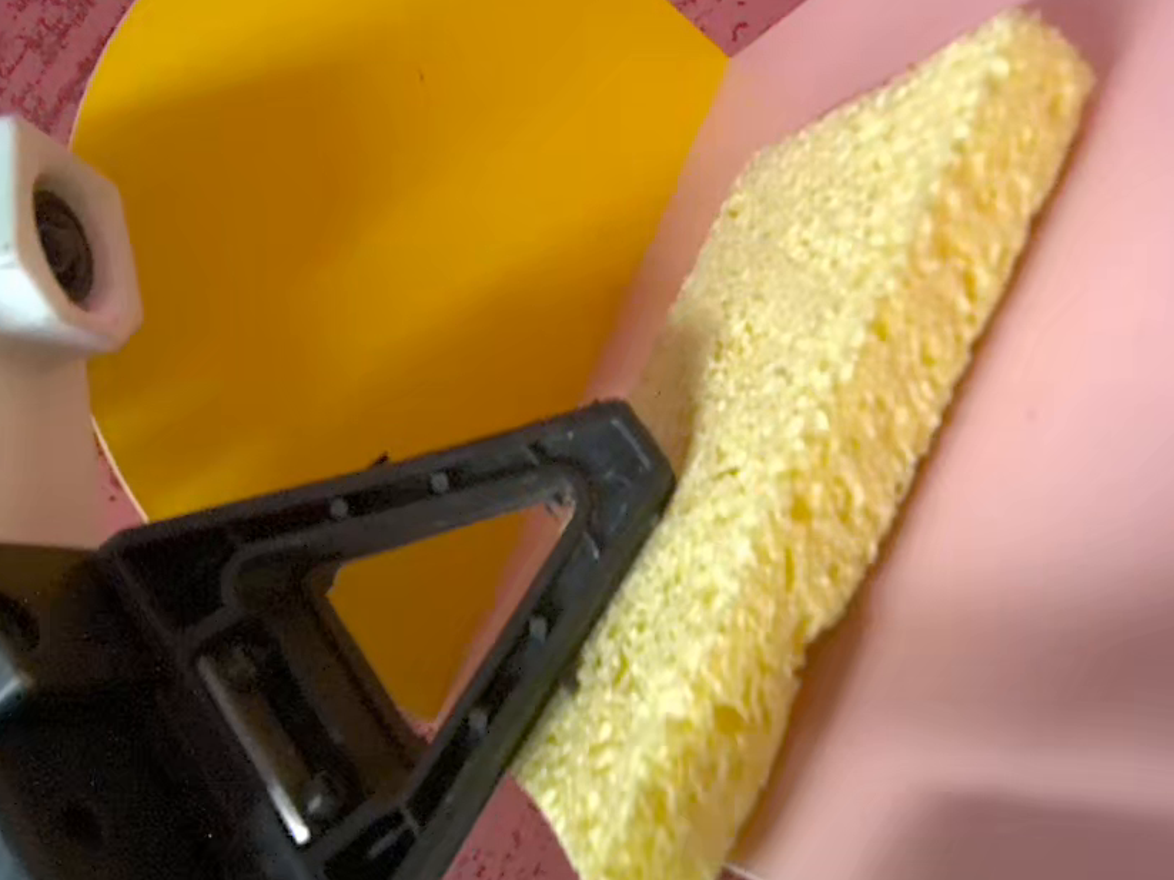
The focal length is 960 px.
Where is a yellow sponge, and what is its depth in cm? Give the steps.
Location: (875, 224)
Edge pixels: (570, 860), (962, 39)
Apparent size = √((962 − 570)² + (860 − 39)²) = 910 px
Real size ≈ 12.4 cm
Distance from the camera = focal length × real size ÷ apparent size = 960 × 12.4 ÷ 910 = 13.1 cm
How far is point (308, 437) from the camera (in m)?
0.225
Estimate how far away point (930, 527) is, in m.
0.126
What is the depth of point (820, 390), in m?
0.129
